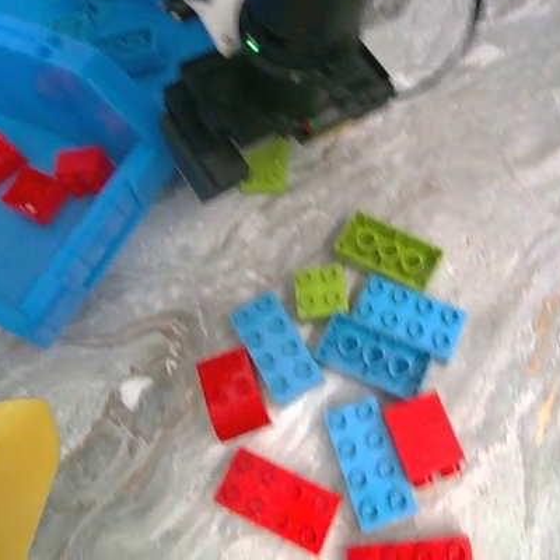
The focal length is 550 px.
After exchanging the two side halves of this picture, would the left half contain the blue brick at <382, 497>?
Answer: yes
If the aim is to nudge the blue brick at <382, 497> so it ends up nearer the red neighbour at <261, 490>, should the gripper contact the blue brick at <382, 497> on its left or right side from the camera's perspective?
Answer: right
